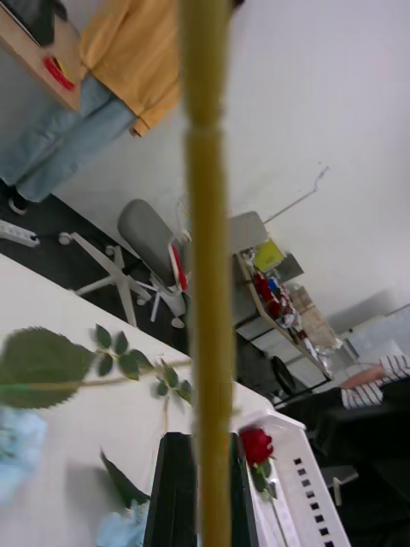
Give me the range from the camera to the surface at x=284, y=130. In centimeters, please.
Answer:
210 cm
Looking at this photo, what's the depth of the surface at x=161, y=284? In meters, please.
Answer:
1.79 m
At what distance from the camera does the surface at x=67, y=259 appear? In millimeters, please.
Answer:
1850 mm
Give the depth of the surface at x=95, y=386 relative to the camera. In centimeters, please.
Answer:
51 cm
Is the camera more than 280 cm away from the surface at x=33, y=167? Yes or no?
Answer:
No
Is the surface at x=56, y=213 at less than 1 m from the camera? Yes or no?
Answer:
No
